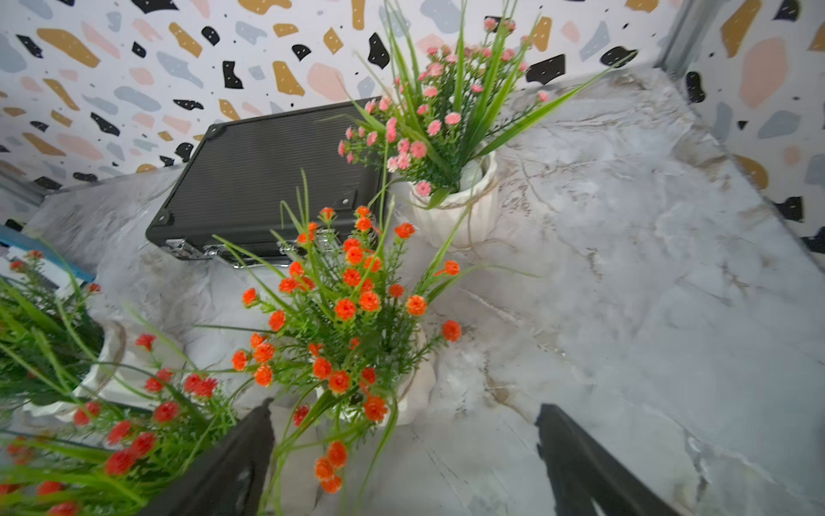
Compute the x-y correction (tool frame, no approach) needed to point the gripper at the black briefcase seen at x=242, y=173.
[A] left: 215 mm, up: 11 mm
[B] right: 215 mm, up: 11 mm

[A] left: 215 mm, up: 11 mm

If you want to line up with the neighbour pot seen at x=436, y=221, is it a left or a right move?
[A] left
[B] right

[B] right

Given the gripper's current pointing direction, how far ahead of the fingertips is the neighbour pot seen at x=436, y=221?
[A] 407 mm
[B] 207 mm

[B] 207 mm

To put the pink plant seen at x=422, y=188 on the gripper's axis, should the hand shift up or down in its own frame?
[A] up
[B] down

[A] up

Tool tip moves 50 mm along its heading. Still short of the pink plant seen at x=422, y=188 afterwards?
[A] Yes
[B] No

[A] Yes

